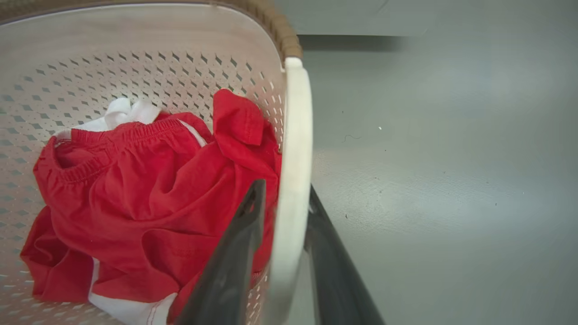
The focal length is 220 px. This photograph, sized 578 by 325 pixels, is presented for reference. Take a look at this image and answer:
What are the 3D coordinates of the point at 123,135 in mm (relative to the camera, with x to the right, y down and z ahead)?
(-155, -42, 205)

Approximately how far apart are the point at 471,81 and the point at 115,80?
344 mm

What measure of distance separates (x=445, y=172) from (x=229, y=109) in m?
0.20

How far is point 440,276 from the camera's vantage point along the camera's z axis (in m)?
0.18

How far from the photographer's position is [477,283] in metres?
0.18

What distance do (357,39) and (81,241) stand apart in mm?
333

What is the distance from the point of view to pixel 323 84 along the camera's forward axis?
0.23 m

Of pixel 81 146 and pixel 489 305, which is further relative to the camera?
pixel 81 146

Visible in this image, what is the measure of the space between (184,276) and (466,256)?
234 millimetres

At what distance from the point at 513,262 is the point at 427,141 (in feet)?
0.41

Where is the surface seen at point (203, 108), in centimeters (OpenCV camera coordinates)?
(-8.6, -7.2, 22.1)

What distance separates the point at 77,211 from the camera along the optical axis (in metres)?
0.20

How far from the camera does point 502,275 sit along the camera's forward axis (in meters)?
0.18

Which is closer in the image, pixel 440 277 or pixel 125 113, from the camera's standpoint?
pixel 440 277

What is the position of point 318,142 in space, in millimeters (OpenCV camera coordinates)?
(29, -38, 222)

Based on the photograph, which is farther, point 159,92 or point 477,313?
point 159,92

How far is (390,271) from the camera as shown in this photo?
0.19m

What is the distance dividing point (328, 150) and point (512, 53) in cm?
20.6

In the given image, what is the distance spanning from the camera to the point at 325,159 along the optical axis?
0.716 ft

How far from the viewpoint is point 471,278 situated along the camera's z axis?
0.18 meters

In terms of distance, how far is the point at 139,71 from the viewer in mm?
205
